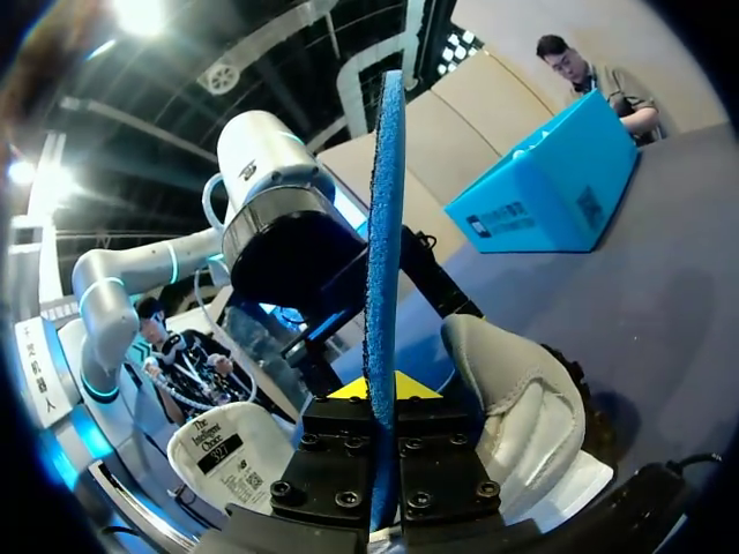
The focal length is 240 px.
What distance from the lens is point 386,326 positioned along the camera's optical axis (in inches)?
3.03

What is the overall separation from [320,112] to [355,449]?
17.566 feet

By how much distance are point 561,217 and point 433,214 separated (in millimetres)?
1899

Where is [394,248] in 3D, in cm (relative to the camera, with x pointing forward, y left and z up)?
(7.5, -0.3, 1.1)

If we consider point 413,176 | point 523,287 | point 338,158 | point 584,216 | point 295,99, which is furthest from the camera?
point 295,99

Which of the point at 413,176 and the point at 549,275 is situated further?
the point at 413,176

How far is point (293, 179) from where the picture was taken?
0.563 feet

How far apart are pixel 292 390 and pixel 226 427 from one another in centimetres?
252.2

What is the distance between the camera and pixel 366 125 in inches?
179.61

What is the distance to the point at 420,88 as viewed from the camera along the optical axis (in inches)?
159.08

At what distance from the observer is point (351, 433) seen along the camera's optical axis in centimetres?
7.1

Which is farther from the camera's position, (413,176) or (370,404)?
(413,176)

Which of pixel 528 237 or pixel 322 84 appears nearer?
pixel 528 237

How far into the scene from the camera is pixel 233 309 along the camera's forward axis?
2.138 metres

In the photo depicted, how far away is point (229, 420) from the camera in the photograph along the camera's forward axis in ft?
0.333

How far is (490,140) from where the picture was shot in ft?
6.279

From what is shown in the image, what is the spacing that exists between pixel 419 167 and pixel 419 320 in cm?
194.6

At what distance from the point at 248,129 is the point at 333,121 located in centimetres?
539.4

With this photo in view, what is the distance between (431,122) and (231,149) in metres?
2.346

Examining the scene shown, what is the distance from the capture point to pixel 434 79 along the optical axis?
3.842 metres

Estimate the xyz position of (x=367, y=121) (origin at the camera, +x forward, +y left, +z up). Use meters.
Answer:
(4.497, 0.408, 3.580)

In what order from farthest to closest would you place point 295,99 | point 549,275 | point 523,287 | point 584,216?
point 295,99, point 523,287, point 549,275, point 584,216

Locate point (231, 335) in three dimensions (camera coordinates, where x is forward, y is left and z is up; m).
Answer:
(2.150, 1.631, -0.542)
